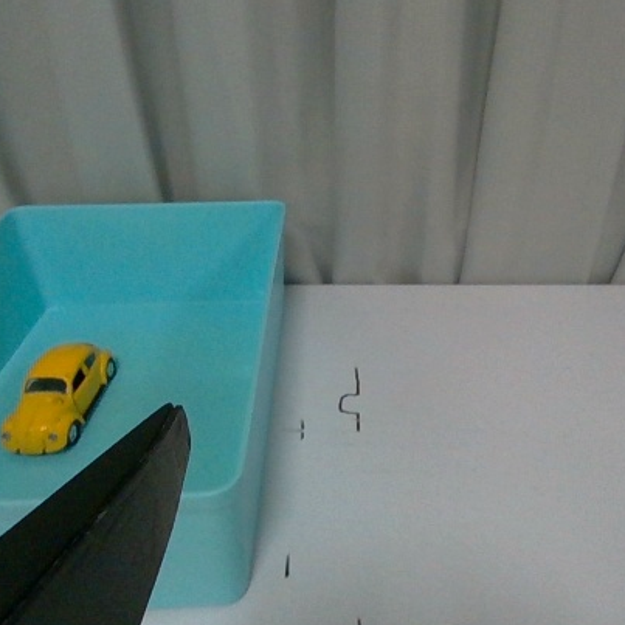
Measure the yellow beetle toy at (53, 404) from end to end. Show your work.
Physical size ≈ 8.5 cm
Opposite edges: (27, 455), (84, 345)
Size in the image = √((84 - 27)² + (455 - 345)²) = 124 px
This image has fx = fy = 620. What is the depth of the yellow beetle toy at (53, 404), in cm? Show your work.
Distance from the camera = focal length × physical size / size in the image = 620 × 8.5 / 124 = 42.5 cm
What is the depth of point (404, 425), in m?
0.451
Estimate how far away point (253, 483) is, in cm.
33.4
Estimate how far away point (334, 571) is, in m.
0.353
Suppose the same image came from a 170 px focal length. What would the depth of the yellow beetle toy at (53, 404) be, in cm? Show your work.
Distance from the camera = focal length × physical size / size in the image = 170 × 8.5 / 124 = 11.7 cm
